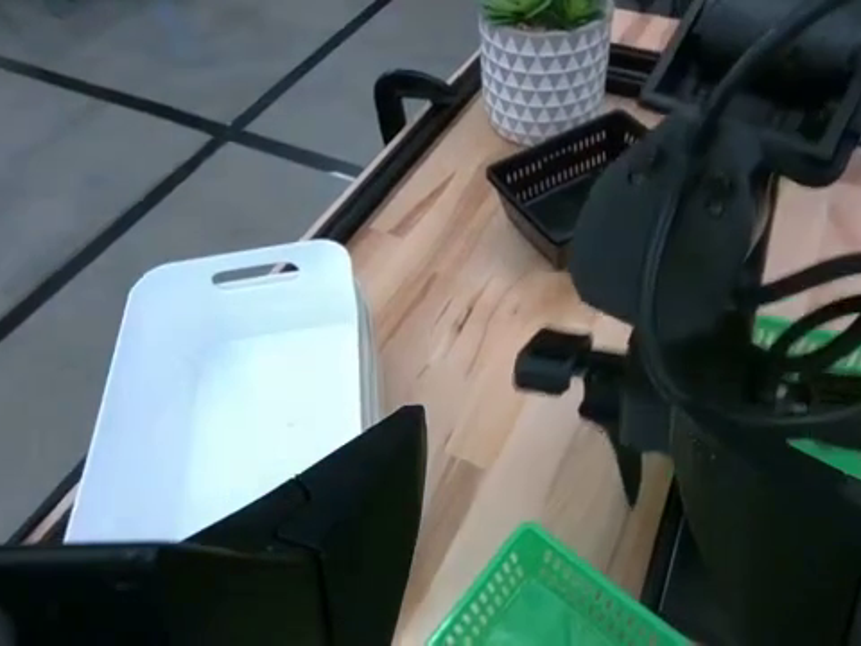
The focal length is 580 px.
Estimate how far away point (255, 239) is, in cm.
181.0
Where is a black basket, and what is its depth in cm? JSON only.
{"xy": [542, 180], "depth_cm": 56.0}
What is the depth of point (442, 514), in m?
0.399
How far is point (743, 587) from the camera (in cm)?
8.0
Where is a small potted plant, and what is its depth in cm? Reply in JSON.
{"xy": [546, 36], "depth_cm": 52.7}
